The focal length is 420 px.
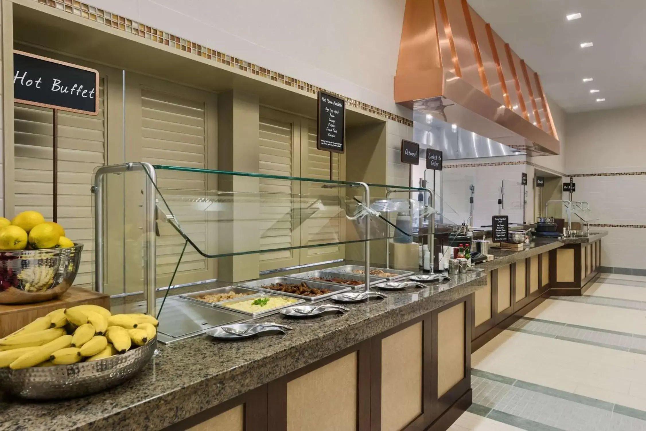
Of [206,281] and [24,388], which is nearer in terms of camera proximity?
[24,388]

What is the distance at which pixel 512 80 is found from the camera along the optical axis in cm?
626

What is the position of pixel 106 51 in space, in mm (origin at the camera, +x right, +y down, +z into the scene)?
(-1204, -913, 2320)

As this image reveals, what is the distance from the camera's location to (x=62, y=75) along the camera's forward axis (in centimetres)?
156

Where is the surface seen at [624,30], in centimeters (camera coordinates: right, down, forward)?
(403, -246, 557)

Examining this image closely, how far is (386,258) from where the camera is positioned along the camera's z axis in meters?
3.41

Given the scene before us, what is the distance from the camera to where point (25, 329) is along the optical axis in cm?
109

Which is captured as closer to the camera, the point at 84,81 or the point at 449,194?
the point at 84,81

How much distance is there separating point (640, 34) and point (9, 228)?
287 inches

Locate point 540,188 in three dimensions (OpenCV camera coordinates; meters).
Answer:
(5.19, -0.65, 9.95)

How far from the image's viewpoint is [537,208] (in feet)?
32.1

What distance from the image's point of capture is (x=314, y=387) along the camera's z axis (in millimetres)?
1632

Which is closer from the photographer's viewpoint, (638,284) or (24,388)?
(24,388)

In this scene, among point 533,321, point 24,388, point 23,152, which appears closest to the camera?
point 24,388

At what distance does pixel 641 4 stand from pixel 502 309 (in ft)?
12.7

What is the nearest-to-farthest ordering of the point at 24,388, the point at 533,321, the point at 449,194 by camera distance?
1. the point at 24,388
2. the point at 533,321
3. the point at 449,194

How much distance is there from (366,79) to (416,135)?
2156 mm

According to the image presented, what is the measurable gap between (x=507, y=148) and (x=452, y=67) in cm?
331

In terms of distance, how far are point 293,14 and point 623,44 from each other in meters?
5.47

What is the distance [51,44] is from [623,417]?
4165mm

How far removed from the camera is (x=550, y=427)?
2.64 meters

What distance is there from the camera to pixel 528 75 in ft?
23.2

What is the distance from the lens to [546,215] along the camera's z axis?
8531 millimetres
